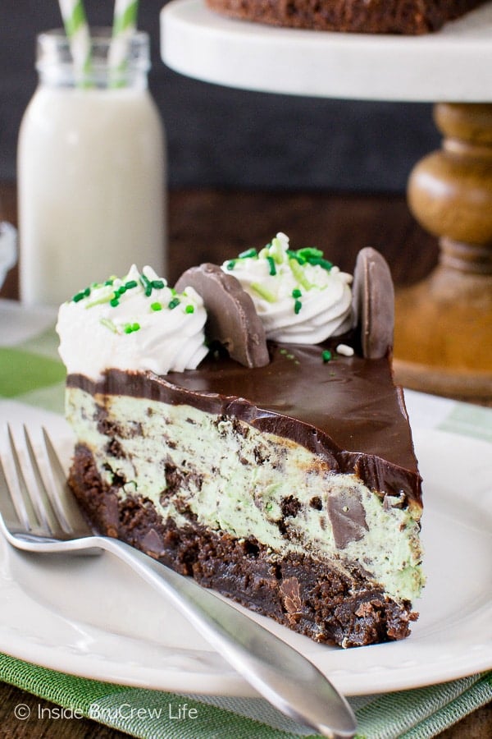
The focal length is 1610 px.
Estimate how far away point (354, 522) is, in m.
0.410
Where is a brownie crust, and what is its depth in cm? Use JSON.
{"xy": [246, 568], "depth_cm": 44.0}
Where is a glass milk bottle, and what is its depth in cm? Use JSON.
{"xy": [88, 170], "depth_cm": 64.7}
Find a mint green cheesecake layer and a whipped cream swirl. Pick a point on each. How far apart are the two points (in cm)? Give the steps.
Mint green cheesecake layer: at (246, 484), depth ≈ 43.3 cm
Whipped cream swirl: at (132, 327), depth ≈ 44.1 cm
Difference across the image ≈ 5.3 cm
Depth difference = 44.1 − 43.3 = 0.8 cm
Distance = √(difference across the image² + depth difference²) = √(5.3² + 0.8²) = 5.4 cm
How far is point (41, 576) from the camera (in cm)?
42.5
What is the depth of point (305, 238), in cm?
77.2
